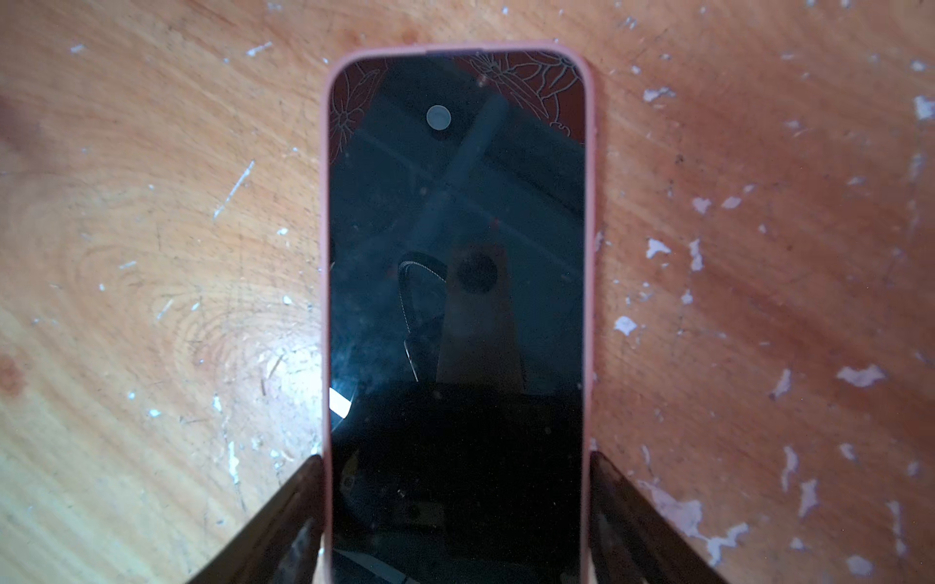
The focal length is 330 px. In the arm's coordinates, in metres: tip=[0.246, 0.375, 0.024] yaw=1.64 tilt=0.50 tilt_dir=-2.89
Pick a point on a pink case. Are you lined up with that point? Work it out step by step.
Pink case: at (537, 45)
Spot straight below the gripper: (459, 471)
Error right in the picture ≈ 0.022 m
Error up in the picture ≈ 0.118 m
Picture right, in the arm's axes = (cos(yaw), sin(yaw)) = (cos(1.64), sin(1.64)) = (-0.069, 0.998)
Picture up, in the arm's axes = (-sin(yaw), cos(yaw)) = (-0.998, -0.069)
Move = error right * picture right + error up * picture up = 0.022 * (-0.069, 0.998) + 0.118 * (-0.998, -0.069) = (-0.119, 0.014) m
Goal = tip + move = (0.246, 0.375) + (-0.119, 0.014) = (0.127, 0.389) m
Length of the move = sqrt((-0.119)^2 + 0.014^2) = 0.120 m
Lined up (within 0.02 m)? 0.120 >= 0.02, so no
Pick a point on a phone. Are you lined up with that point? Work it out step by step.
Phone: at (459, 169)
Spot straight below the gripper: (459, 471)
Error right in the picture ≈ 0.000 m
Error up in the picture ≈ 0.082 m
Picture right, in the arm's axes = (cos(yaw), sin(yaw)) = (cos(1.64), sin(1.64)) = (-0.069, 0.998)
Picture up, in the arm's axes = (-sin(yaw), cos(yaw)) = (-0.998, -0.069)
Move = error right * picture right + error up * picture up = 0.000 * (-0.069, 0.998) + 0.082 * (-0.998, -0.069) = (-0.082, -0.006) m
Goal = tip + move = (0.246, 0.375) + (-0.082, -0.006) = (0.164, 0.369) m
Length of the move = sqrt((-0.082)^2 + (-0.006)^2) = 0.082 m
Lined up (within 0.02 m)? 0.082 >= 0.02, so no
